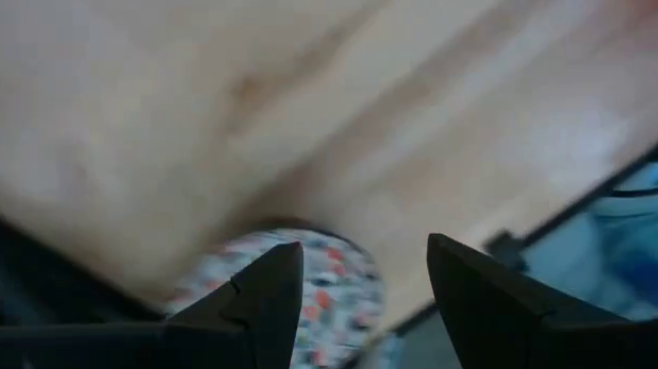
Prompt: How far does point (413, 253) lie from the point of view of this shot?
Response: ~29.8 cm

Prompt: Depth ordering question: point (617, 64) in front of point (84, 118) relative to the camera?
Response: no

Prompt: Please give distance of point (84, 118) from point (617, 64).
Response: ~36.4 cm

